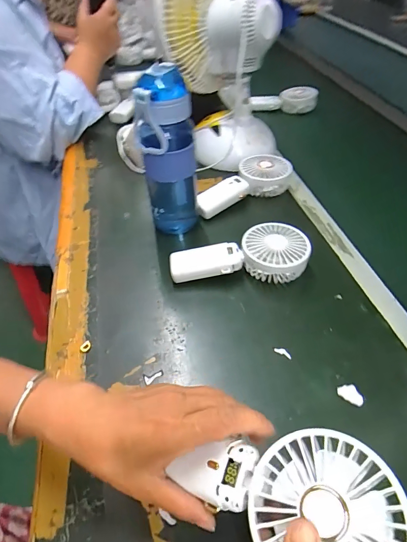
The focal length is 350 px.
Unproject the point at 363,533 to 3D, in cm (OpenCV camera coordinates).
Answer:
(8.6, 14.2, 19.0)

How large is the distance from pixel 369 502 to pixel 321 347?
220mm

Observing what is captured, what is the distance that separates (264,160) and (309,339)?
34.7 cm

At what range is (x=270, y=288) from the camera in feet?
1.530

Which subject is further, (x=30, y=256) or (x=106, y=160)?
(x=30, y=256)

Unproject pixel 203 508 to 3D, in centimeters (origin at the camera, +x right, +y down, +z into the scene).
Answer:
(0.0, 16.2, 24.0)

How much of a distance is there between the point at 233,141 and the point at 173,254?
0.927 feet

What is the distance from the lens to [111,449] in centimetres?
23.2

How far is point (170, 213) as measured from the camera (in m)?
0.563

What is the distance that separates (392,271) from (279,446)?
4.767 ft

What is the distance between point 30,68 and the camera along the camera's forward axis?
675mm

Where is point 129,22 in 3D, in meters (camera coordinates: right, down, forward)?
(-0.249, -0.840, 1.191)

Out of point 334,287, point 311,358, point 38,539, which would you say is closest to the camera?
point 38,539

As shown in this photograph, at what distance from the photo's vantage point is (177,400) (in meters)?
0.246

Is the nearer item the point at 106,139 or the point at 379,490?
the point at 379,490

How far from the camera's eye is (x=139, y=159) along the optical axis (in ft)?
2.217

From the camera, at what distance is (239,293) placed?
0.465m

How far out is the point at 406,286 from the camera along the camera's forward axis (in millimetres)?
1440

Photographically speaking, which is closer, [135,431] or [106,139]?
[135,431]

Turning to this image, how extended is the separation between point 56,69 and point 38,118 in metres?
0.152

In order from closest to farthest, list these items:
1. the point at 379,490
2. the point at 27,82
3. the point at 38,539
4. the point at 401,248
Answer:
the point at 379,490 → the point at 38,539 → the point at 27,82 → the point at 401,248

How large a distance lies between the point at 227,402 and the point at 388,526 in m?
0.113

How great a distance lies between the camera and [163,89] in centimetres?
41.2
